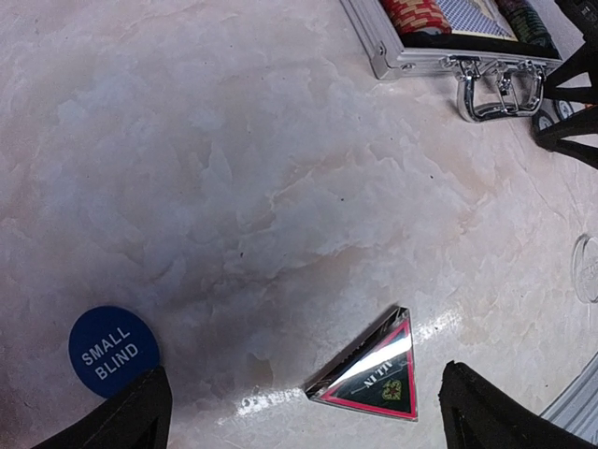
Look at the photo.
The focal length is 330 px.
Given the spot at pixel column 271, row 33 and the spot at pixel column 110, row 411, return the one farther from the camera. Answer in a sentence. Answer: The farther one is the spot at pixel column 271, row 33.
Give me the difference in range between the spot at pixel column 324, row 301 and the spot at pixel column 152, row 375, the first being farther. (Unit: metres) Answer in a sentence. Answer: The spot at pixel column 324, row 301 is farther by 0.079 meters.
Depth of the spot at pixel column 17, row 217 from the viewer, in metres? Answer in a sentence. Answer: It's about 0.132 meters away.
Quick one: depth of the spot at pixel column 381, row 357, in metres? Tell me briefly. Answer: Roughly 0.158 meters from the viewpoint.
